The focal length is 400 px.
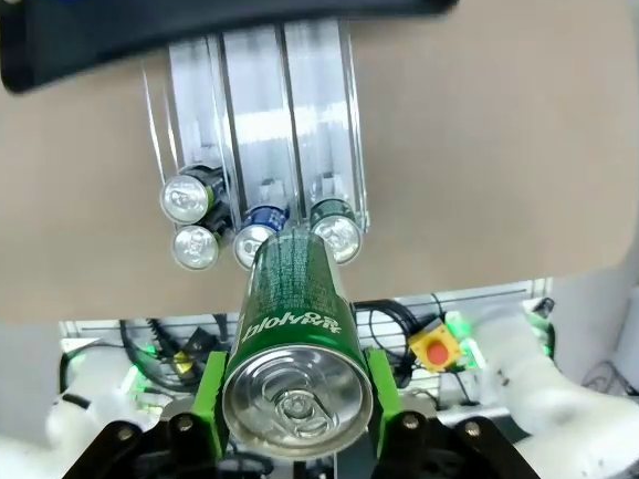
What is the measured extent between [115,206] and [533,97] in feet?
1.978

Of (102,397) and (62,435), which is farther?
(102,397)

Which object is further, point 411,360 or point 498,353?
point 411,360

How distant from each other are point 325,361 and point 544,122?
527 mm

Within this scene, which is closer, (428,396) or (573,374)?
(428,396)

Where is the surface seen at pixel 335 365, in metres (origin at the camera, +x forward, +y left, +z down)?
(0.112, -0.005, 0.036)

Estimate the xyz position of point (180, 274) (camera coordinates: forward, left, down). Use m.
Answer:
(0.556, 0.200, 0.051)

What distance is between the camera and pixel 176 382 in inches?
30.02

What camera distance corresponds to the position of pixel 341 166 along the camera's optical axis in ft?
1.642

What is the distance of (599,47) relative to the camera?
1.464 ft

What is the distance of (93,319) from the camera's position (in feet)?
1.907

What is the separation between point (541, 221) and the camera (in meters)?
0.532

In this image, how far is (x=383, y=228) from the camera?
0.535 m

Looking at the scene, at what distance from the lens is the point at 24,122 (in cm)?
47.5

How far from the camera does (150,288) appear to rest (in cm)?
56.3

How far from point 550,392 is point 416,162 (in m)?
0.396

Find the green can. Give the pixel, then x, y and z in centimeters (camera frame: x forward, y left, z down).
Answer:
(293, 336), at (11.4, 0.7, 2.8)

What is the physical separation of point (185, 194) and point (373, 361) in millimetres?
317
